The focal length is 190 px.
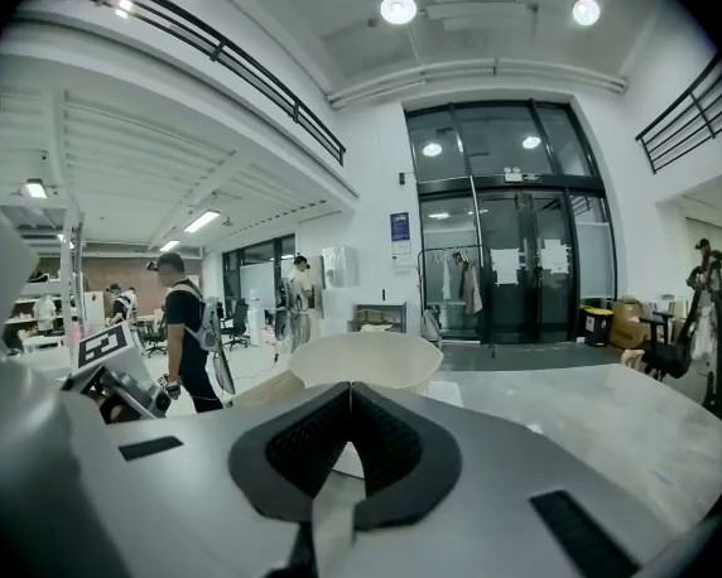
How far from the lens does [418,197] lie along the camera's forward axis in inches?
108.52

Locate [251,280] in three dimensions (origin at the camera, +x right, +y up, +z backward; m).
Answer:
(-2.798, 0.219, -4.485)

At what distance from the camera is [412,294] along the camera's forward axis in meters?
2.717

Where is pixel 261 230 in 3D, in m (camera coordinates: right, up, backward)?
(-2.239, 1.344, -3.938)

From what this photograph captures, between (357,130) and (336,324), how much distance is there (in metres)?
3.488

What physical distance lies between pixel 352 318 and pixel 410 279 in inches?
40.06

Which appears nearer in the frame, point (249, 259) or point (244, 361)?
point (244, 361)

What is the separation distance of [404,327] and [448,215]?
6.002 ft

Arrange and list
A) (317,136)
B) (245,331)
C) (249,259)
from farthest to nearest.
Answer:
(249,259), (245,331), (317,136)

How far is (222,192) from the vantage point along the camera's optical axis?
92.18 inches

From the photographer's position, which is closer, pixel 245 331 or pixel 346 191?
pixel 346 191

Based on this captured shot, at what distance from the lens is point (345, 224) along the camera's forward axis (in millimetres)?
3122

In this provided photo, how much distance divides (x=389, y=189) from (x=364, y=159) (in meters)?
0.790

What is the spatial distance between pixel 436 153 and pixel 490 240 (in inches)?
67.18

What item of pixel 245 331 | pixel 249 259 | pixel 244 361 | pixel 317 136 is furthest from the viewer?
pixel 249 259

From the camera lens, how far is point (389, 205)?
2.814 meters

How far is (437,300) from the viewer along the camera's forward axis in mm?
2692

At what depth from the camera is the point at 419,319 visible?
2.672 meters

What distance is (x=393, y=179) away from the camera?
2771 mm

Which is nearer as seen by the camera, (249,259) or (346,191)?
(346,191)

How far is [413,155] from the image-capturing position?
2796mm

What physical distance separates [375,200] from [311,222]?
1.287m

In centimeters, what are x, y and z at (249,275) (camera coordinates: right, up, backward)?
(-290.1, 35.4, -452.3)
